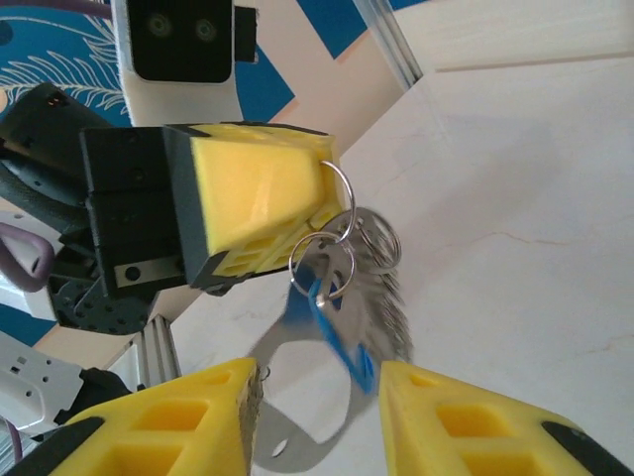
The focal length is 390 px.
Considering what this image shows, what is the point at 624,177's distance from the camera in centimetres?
36.8

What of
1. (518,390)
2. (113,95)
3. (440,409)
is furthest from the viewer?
(113,95)

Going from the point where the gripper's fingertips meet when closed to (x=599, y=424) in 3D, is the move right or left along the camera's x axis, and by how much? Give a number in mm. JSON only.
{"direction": "right", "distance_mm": 189}

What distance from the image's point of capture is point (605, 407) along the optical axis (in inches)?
10.34

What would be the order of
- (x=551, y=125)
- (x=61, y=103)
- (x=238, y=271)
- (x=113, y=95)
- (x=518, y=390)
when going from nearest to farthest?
(x=238, y=271) < (x=61, y=103) < (x=518, y=390) < (x=551, y=125) < (x=113, y=95)

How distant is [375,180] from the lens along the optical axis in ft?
2.059

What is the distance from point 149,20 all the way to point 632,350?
35.6cm

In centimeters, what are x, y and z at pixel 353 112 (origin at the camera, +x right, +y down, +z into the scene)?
(8.1, -26.5, 82.1)

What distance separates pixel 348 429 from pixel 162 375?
0.369 m

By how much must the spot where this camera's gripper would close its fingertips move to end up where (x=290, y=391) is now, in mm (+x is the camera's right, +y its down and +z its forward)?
(-29, 139, 345)

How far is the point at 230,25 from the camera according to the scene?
0.162 m

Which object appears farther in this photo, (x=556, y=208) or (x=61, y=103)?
(x=556, y=208)

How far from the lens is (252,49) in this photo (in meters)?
0.180

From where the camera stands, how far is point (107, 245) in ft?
0.491

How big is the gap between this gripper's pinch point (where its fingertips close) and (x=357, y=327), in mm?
17

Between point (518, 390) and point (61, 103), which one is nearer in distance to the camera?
point (61, 103)

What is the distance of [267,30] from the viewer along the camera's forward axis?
2.295ft

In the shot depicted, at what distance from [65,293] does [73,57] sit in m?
0.503

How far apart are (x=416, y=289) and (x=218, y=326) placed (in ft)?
1.100

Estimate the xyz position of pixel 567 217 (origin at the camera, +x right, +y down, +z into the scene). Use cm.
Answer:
(24.6, -2.0, 37.6)

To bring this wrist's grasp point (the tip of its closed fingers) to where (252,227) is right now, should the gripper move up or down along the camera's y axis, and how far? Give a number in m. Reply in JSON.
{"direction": "up", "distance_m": 0.037}

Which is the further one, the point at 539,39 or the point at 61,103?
the point at 539,39

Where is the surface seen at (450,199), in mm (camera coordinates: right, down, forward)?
(172, -48, 494)

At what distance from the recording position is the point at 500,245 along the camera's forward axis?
0.401m

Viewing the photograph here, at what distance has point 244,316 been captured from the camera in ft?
1.942

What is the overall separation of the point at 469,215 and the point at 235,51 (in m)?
0.360

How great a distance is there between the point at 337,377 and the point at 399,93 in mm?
667
